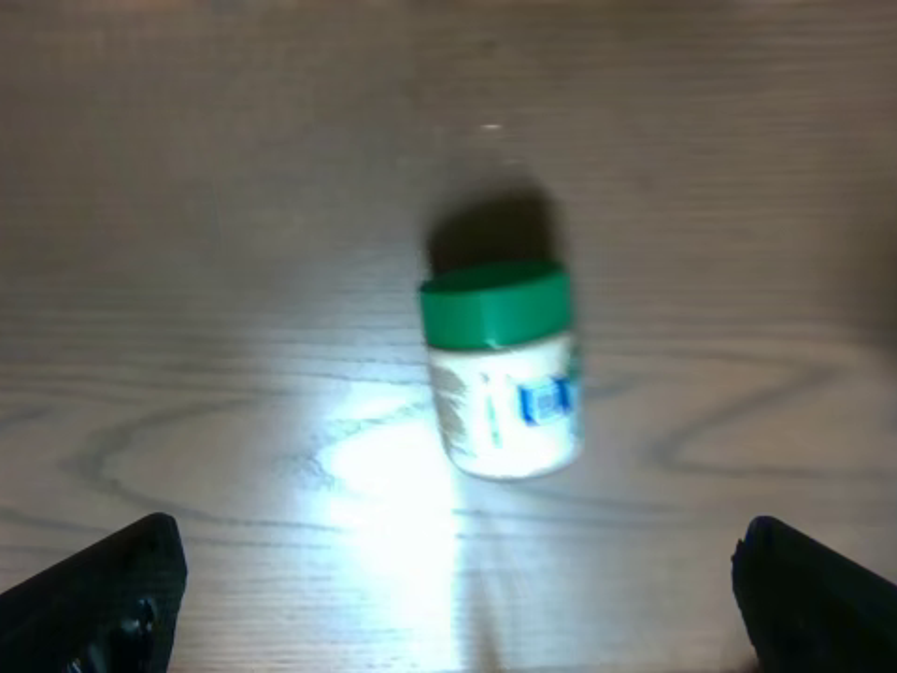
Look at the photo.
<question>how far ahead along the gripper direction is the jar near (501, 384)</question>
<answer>approximately 13.6cm</answer>
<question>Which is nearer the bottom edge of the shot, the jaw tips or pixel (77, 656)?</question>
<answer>pixel (77, 656)</answer>
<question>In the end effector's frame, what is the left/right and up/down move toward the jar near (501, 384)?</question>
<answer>right by 1.9cm; down by 5.0cm</answer>
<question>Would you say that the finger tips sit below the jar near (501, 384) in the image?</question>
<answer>yes</answer>
